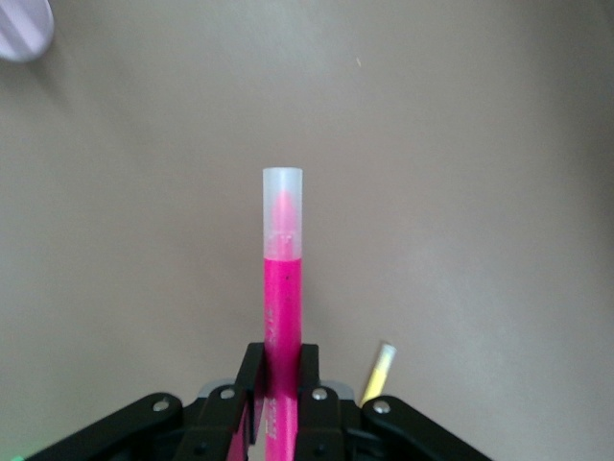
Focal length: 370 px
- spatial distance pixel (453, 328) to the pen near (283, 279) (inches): 16.0
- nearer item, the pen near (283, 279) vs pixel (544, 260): pen near (283, 279)
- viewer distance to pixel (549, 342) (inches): 19.3
